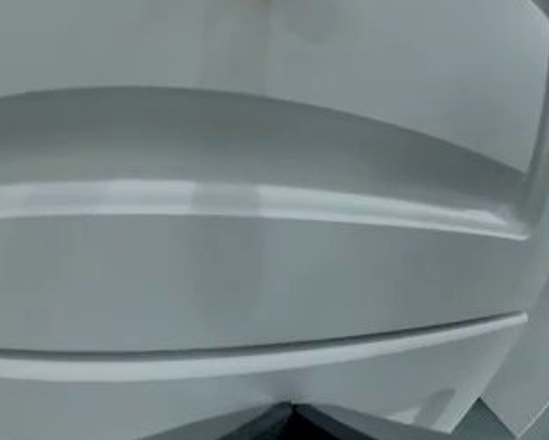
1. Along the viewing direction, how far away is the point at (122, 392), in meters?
approximately 0.071 meters
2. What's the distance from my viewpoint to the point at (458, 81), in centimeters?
approximately 7.1 centimeters
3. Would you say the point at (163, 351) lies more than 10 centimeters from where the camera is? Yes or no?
no
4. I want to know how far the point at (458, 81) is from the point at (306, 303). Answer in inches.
approximately 3.3 inches
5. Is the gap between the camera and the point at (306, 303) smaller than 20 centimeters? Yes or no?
yes
